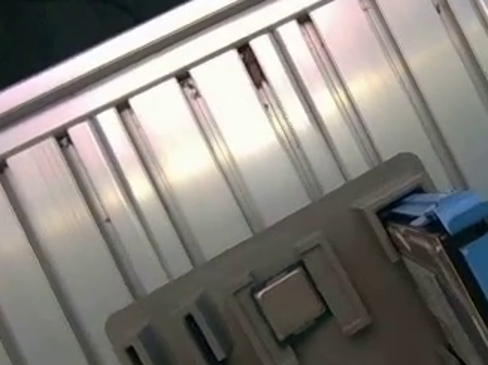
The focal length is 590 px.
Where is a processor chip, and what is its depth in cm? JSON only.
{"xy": [284, 306], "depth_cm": 33.3}
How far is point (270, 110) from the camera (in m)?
0.361
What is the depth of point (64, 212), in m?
0.349
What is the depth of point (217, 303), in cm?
33.9
